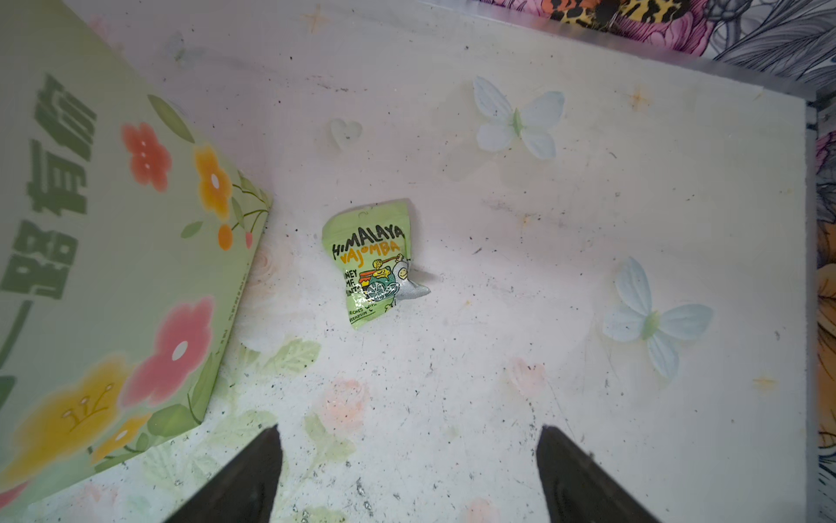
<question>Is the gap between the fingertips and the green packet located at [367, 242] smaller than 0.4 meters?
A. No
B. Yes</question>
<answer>B.</answer>
